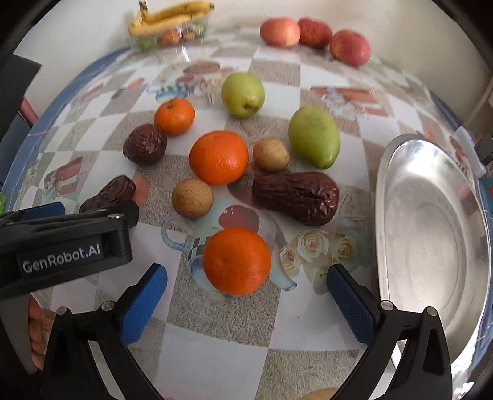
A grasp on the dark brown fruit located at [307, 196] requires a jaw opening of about 28 mm.
